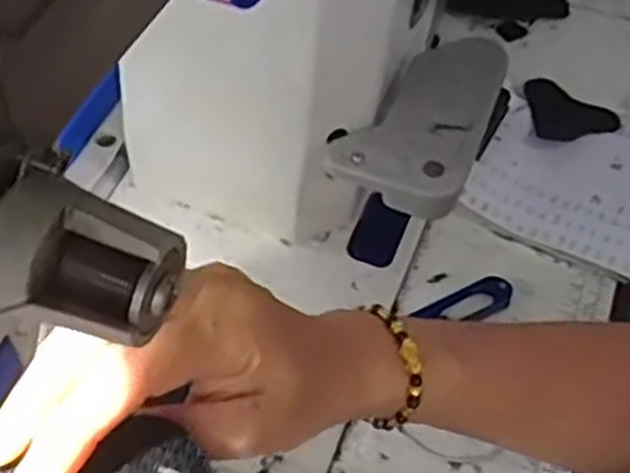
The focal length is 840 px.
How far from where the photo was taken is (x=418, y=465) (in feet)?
1.377

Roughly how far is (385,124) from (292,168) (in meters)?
0.055

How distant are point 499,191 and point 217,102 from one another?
7.39 inches

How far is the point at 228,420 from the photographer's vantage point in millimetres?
260

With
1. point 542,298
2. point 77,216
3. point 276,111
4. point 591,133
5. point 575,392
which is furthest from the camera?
point 591,133

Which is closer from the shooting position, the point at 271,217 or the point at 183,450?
the point at 183,450

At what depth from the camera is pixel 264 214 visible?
48.0 centimetres

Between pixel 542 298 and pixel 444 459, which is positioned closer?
pixel 444 459

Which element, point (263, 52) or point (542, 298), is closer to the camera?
point (263, 52)

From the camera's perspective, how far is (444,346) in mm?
338

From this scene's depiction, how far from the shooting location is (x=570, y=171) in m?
0.508

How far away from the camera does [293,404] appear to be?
271 mm

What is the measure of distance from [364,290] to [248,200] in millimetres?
83

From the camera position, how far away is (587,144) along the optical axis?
51.5cm

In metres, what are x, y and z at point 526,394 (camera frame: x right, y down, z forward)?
(0.090, 0.067, 0.352)

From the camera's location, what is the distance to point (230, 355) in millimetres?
247

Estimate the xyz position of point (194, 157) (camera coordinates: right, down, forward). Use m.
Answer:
(-0.064, -0.042, 0.453)

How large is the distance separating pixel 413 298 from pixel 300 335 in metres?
0.209

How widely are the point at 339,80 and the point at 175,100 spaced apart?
8.2 cm

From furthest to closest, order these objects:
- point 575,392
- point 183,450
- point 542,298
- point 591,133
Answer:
point 591,133 → point 542,298 → point 575,392 → point 183,450

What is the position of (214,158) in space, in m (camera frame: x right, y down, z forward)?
(-0.053, -0.041, 0.448)

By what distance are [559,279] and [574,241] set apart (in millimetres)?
25

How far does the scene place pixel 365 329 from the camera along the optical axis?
31.9 centimetres
